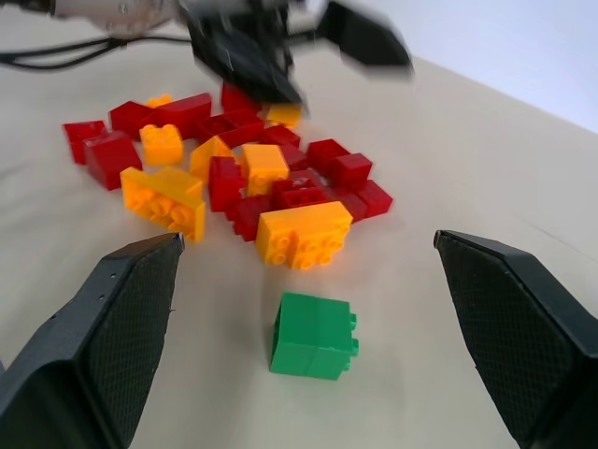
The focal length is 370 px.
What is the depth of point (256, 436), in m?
0.166
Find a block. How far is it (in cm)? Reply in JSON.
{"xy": [315, 335], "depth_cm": 18.0}
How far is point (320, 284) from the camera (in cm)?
24.2
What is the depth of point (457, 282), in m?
0.091
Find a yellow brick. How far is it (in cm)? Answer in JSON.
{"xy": [304, 235], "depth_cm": 23.2}
